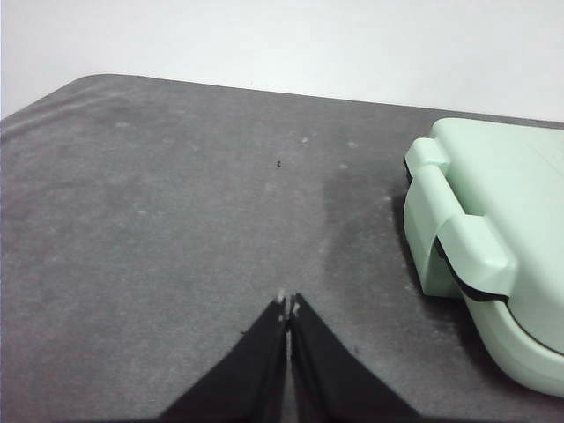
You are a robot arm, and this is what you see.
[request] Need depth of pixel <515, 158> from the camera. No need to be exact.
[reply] Around 31cm.
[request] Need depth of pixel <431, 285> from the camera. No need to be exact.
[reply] Around 29cm.
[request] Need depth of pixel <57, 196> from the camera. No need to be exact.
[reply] Around 37cm.
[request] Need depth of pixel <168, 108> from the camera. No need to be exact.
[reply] Around 59cm.
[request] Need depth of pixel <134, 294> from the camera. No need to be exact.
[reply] Around 28cm.
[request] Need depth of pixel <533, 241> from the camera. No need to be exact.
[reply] Around 22cm.
